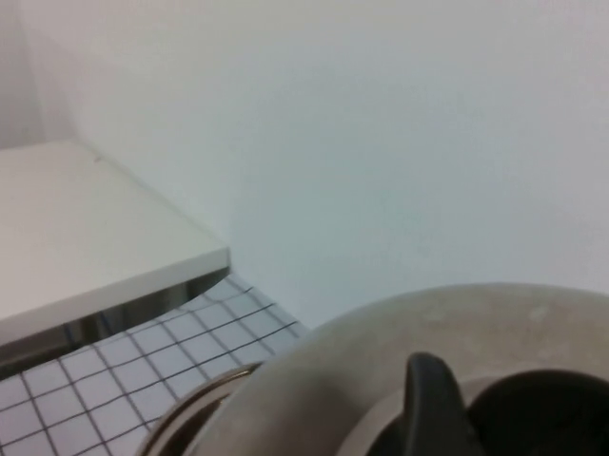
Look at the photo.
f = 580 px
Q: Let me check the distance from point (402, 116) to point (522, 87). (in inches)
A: Estimated: 4.5 inches.
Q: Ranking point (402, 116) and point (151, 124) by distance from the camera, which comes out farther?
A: Point (151, 124), I'd say.
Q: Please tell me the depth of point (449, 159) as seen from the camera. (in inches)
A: Depth: 18.0 inches.
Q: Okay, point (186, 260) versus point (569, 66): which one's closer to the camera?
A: Point (569, 66) is in front.
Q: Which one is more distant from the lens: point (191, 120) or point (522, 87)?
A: The farther one is point (191, 120).
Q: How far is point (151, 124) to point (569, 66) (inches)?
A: That's roughly 26.2 inches.
